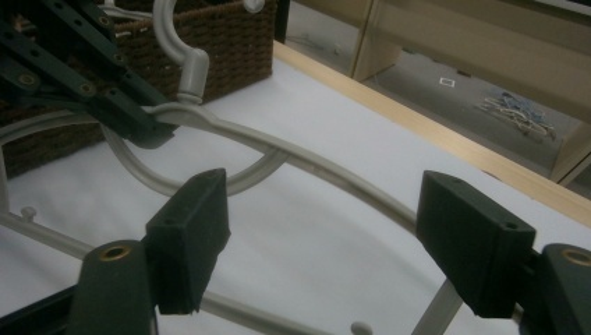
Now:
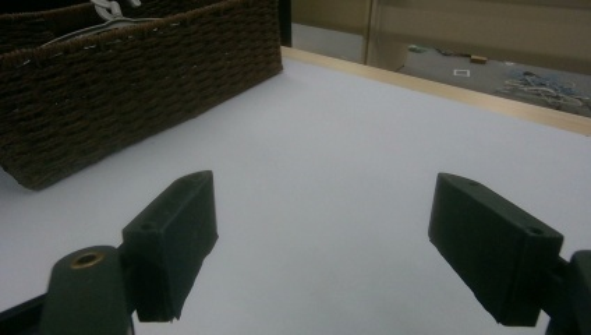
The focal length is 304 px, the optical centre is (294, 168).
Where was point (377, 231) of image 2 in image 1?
[331, 271]
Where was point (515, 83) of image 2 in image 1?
[493, 101]
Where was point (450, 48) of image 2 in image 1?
[441, 58]
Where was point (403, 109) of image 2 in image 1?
[379, 141]
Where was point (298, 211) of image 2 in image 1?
[264, 240]
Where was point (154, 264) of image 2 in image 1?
on the gripper
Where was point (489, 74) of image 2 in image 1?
[472, 89]
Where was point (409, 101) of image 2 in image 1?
[386, 133]
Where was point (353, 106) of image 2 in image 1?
[333, 130]
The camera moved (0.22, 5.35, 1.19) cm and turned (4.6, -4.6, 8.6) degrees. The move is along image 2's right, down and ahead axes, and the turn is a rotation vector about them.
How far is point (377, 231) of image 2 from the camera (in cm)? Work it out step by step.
In image 1: (331, 271)
Lens distortion: small
Corrected for the turn = (331, 271) rotated by (-4.6, 4.6, -8.6) degrees = (375, 292)
Shift in y = 292 - 231 = 61 px
Pixels from centre = 292 - 168 = 124 px
Depth = (focal length * move down - pixels from centre * move ahead) / shift = (304 * 5.35 - 124 * 1.19) / 61 = (1626.4 - 147.56) / 61 = 1478.84 / 61 = 24.2 cm
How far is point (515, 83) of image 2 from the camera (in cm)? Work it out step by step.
In image 1: (493, 101)
Lens distortion: small
Corrected for the turn = (493, 101) rotated by (-4.6, 4.6, -8.6) degrees = (514, 91)
Shift in y = 91 - 83 = 8 px, too small to triangulate
Depth by eye: about 188.5 cm
